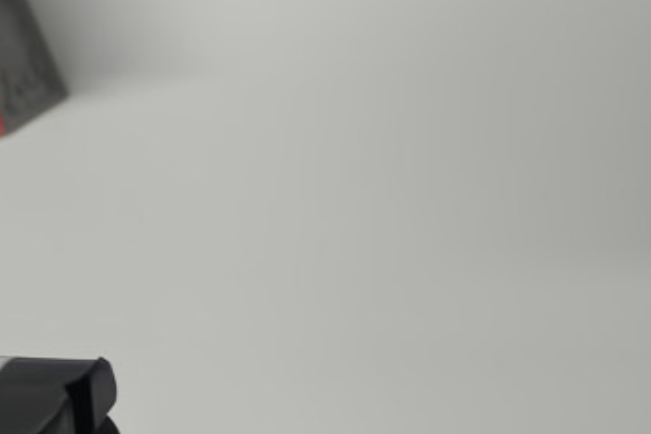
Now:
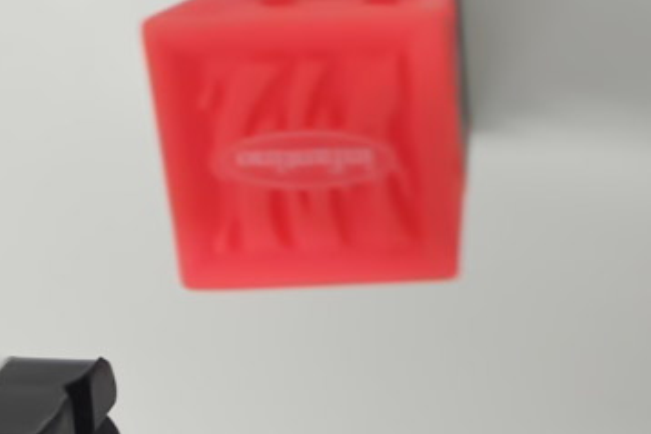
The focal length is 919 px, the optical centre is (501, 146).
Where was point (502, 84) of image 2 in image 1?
[78, 58]
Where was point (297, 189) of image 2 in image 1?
out of view
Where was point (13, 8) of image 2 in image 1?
out of view
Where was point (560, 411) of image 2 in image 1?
[208, 287]
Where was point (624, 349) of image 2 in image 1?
[236, 231]
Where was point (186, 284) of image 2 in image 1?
out of view
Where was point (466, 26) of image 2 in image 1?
[38, 22]
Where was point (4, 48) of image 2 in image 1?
out of view
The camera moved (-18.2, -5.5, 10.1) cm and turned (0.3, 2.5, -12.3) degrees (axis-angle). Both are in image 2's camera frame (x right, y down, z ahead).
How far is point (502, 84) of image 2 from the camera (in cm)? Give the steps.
In image 1: (78, 58)
Lens distortion: small
Corrected for the turn = (78, 58) rotated by (-0.3, -2.5, 12.3) degrees = (58, -33)
Disparity in x = 58 − 502 = -444 px
Pixels from centre = 58 − 501 = -443 px
Depth = (focal length × move right − pixels from centre × move ahead) ÷ disparity = (919 × (-18.2) − (-443) × 10.1) ÷ (-444) = (-16725.8 − (-4474.3)) ÷ (-444) = -12251.5 ÷ (-444) = 27.6 cm
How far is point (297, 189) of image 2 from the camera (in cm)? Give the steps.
In image 1: out of view, so can't triangulate
Depth by eye ≈ 17.4 cm
